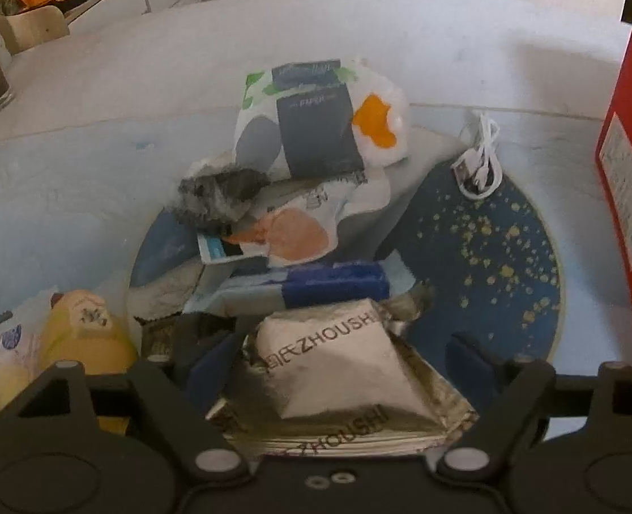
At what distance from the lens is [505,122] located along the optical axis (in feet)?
0.935

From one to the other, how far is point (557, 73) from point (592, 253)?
0.222m

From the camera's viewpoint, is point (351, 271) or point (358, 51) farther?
point (358, 51)

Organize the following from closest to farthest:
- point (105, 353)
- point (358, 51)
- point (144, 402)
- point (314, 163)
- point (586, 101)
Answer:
point (144, 402), point (105, 353), point (314, 163), point (586, 101), point (358, 51)

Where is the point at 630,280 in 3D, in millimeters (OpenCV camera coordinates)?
(176, 15, 189)

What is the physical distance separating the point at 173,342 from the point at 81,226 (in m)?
0.163

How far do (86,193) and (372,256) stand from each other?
0.745 feet

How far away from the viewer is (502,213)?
232 mm

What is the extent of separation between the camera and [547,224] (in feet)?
0.733

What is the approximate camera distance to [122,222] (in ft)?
0.877

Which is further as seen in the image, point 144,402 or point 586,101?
point 586,101

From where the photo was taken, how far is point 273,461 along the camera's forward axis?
2.32 inches

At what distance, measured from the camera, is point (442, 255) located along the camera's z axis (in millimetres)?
220

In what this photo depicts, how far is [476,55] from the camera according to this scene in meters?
0.351

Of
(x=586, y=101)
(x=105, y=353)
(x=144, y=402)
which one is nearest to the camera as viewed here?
(x=144, y=402)

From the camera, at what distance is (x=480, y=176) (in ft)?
0.785

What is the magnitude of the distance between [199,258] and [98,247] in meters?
0.079

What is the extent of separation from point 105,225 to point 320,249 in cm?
16.0

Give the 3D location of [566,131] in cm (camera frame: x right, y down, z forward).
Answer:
(19.2, -9.5, 27.3)

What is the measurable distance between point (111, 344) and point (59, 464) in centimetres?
12.6

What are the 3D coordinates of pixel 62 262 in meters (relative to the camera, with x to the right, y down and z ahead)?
(-0.175, 0.006, 0.252)

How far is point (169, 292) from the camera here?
0.228m

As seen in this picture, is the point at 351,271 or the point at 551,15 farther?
the point at 551,15
